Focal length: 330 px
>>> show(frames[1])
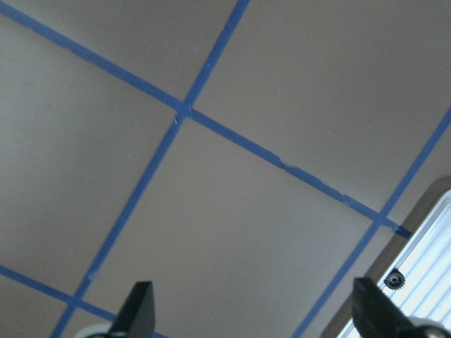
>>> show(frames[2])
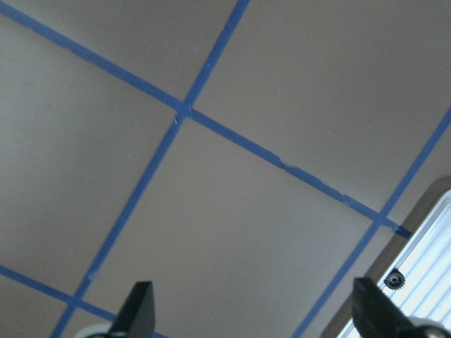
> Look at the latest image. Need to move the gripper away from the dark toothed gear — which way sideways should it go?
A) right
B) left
B)
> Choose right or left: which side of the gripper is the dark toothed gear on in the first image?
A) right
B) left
A)
